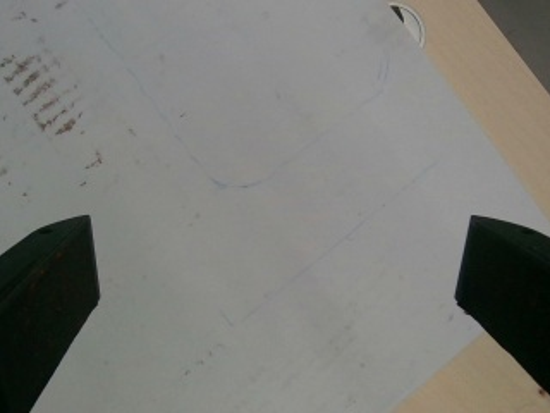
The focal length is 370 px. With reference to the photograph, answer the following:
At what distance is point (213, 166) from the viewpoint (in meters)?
0.276

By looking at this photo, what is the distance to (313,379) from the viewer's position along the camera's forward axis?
0.277 metres

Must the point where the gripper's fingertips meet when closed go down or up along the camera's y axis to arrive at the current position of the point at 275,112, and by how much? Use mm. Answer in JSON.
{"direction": "up", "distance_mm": 81}

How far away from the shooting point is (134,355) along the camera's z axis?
0.835ft

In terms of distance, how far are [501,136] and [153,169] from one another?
0.293m

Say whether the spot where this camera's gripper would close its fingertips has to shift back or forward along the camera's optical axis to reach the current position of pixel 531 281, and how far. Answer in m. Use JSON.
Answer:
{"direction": "back", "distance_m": 0.034}

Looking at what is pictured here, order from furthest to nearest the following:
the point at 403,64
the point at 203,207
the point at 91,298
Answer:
the point at 403,64 → the point at 203,207 → the point at 91,298

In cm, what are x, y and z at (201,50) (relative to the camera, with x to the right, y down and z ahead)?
(-5.6, -12.0, 28.2)

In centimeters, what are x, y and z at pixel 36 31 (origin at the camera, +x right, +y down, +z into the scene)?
(-17.7, -13.0, 26.0)

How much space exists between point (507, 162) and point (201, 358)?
298 millimetres

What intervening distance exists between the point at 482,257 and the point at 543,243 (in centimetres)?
1.3

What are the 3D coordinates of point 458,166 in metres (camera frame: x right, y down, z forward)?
(0.146, -0.032, 0.314)

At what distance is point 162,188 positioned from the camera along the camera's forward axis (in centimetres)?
26.8

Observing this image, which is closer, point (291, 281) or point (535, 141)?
point (291, 281)

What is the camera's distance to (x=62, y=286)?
73 mm

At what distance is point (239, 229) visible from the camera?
10.86 inches

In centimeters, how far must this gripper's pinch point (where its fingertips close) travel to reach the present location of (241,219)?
16.6

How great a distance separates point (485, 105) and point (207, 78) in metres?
0.240

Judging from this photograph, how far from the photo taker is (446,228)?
30.7cm

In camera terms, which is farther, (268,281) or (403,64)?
(403,64)

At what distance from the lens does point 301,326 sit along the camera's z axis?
0.913ft

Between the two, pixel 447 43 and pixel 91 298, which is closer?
pixel 91 298

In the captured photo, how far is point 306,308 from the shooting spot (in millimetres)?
280

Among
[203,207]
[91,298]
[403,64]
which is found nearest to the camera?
[91,298]

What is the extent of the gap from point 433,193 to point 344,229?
0.079 metres

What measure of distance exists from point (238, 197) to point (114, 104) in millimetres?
115

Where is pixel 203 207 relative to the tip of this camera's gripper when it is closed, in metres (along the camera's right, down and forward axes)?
(-0.051, -0.008, 0.160)
